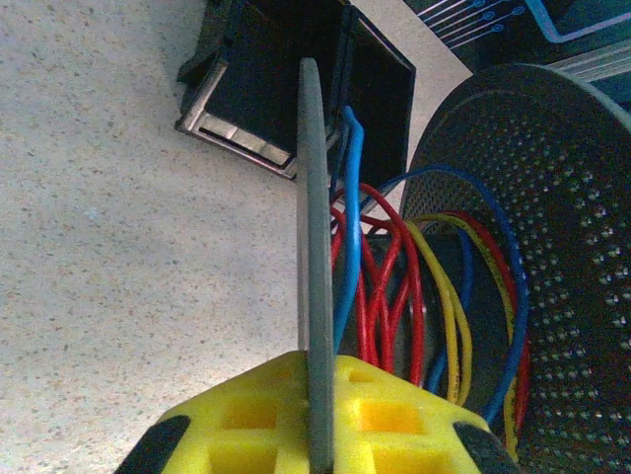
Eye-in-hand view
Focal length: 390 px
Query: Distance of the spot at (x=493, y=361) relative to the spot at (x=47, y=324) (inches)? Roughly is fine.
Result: 11 in.
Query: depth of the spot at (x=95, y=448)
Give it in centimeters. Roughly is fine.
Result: 27 cm.
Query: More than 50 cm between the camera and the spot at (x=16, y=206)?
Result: No.
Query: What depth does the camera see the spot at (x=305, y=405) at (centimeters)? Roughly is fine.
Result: 7 cm.
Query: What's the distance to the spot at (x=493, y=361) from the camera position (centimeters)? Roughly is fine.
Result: 12 cm.
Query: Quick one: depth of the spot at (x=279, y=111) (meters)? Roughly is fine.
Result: 0.40 m.
